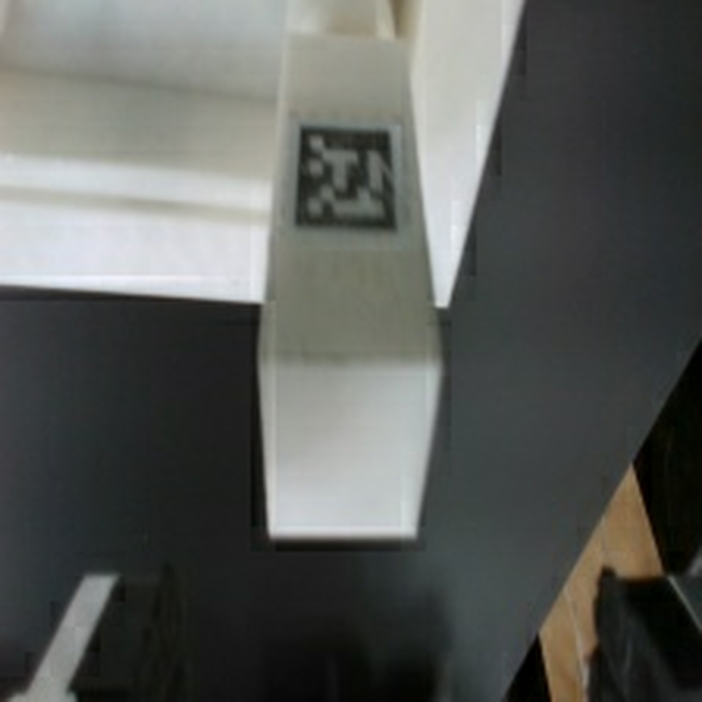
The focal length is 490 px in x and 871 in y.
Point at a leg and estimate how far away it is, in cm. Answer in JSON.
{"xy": [346, 346], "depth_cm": 8.5}
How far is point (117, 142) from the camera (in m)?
0.153
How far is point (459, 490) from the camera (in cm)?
29.0
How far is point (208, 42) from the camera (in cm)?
16.0
